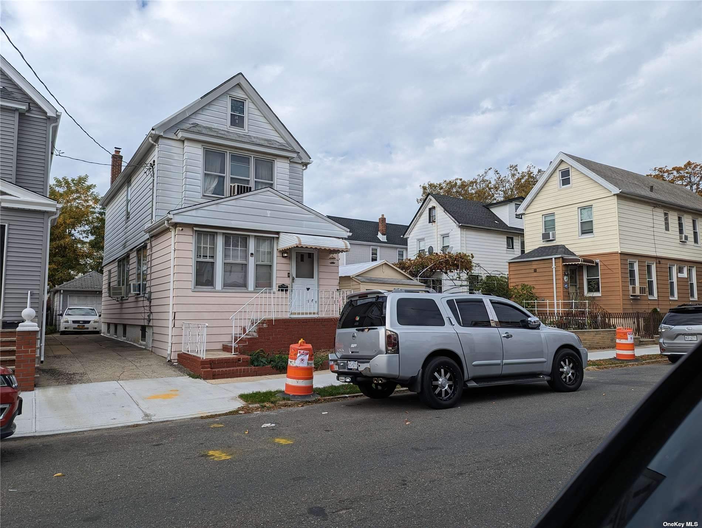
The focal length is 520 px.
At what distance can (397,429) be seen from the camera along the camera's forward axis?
7.00 meters

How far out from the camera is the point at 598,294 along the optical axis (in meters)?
24.5

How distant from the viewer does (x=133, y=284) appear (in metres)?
19.2

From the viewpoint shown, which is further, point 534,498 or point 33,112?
point 33,112

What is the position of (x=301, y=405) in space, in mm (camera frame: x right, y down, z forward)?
(-891, 2534, 9242)

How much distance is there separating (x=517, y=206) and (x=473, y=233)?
479cm

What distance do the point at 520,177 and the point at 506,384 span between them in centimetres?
4157

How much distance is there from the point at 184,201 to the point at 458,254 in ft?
58.3

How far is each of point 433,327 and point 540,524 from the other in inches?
304

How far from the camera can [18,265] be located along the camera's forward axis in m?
12.9

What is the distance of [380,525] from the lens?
3.86m

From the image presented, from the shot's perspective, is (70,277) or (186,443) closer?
(186,443)

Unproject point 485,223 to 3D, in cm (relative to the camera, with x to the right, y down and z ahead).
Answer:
(874, -263, 3347)

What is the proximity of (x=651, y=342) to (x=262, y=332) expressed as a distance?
17044 millimetres

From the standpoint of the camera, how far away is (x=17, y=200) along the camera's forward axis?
12562 millimetres

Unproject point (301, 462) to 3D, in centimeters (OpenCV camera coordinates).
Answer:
(-53, 213, 553)

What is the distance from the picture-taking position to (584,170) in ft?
82.8

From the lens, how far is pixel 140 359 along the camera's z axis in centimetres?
1424

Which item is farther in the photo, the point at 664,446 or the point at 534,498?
the point at 534,498

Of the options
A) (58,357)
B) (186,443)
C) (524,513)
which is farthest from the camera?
(58,357)

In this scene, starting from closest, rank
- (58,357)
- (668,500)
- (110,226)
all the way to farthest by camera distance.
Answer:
(668,500) < (58,357) < (110,226)

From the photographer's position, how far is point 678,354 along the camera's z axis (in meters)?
14.6

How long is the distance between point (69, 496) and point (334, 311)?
1133 cm
